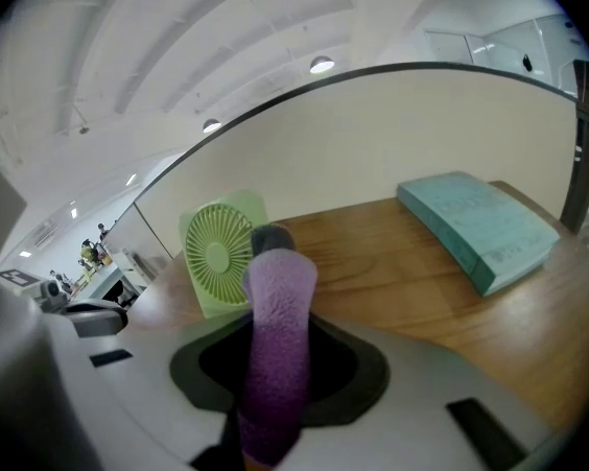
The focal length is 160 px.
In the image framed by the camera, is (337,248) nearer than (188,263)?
No

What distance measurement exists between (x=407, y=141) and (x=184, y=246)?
0.424 m

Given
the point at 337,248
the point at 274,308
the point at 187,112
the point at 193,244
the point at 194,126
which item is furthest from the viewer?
the point at 194,126

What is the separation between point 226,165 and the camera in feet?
1.152

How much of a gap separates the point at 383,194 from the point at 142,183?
6784 millimetres

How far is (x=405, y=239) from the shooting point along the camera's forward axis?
21.1 cm

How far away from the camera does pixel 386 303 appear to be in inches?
5.95

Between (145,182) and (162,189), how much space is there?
6.104 m

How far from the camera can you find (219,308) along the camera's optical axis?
7.05 inches

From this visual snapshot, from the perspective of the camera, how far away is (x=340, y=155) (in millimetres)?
292

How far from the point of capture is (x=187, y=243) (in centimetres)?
17.6

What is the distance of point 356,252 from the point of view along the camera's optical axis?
228mm

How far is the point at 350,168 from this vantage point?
303 millimetres

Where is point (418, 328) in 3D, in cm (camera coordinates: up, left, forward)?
(-8.8, -11.8, 11.7)

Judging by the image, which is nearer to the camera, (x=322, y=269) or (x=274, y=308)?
(x=274, y=308)

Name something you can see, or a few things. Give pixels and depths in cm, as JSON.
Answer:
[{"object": "purple cloth", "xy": [278, 340], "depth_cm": 7.1}]

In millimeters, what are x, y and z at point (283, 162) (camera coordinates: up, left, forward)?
(160, 23, 324)

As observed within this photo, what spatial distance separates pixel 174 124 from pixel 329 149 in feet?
17.335
